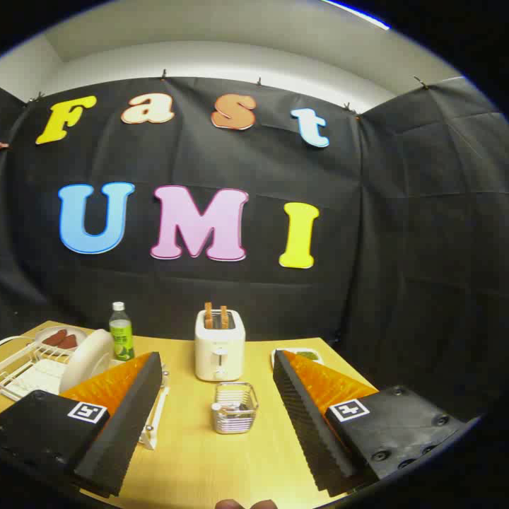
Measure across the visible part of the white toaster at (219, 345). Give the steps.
True span ≈ 11.5 cm
Edges: (194, 345), (244, 345)
Apparent span = 244 - 194 = 50 px
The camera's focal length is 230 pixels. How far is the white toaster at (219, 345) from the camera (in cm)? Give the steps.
Depth = focal length * true span / apparent span = 230 * 11.5 / 50 = 52.9 cm
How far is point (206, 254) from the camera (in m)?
0.837
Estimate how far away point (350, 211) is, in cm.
92.5
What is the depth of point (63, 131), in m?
0.668
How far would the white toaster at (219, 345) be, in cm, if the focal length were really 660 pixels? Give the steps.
Depth = focal length * true span / apparent span = 660 * 11.5 / 50 = 151.8 cm
